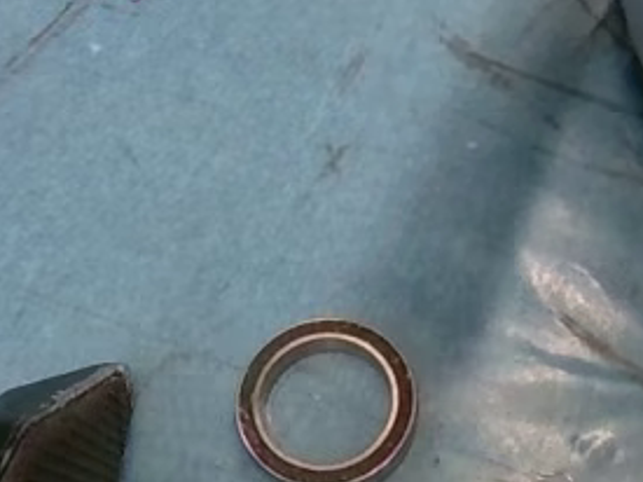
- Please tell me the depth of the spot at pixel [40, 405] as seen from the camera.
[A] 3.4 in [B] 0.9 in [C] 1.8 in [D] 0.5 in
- A
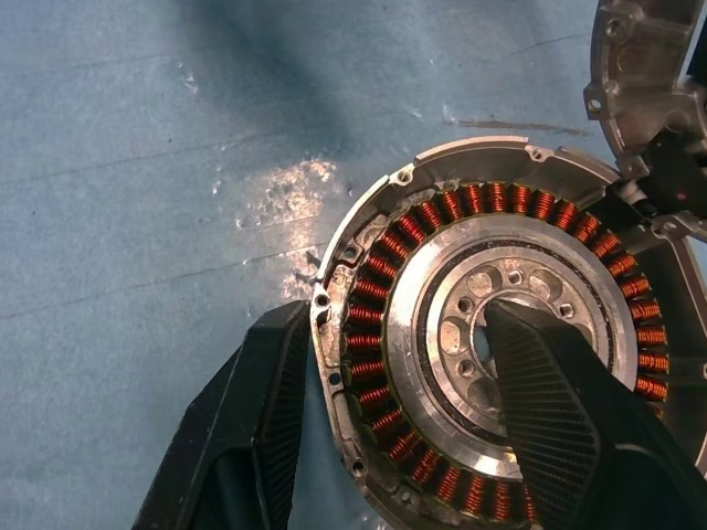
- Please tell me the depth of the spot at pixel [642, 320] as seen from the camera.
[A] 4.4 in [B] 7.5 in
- A
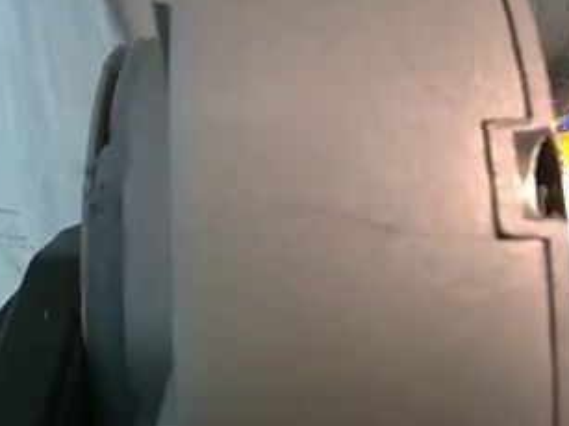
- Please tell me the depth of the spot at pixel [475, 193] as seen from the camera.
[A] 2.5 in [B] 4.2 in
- A
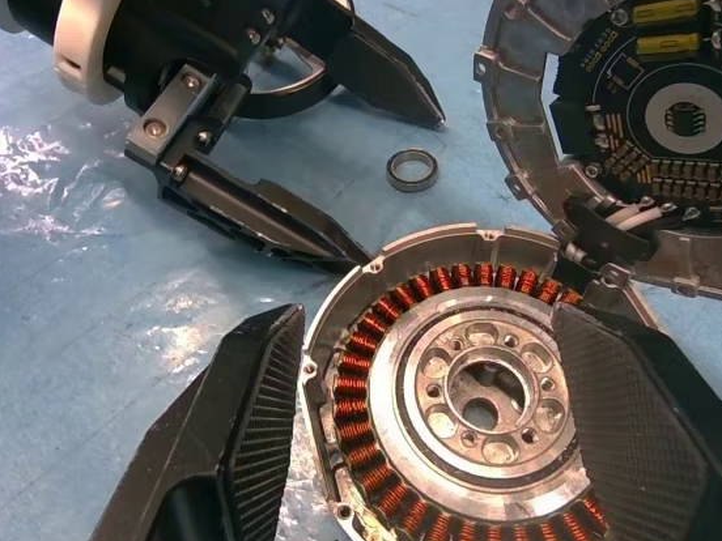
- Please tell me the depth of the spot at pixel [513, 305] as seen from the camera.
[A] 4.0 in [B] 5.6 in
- B
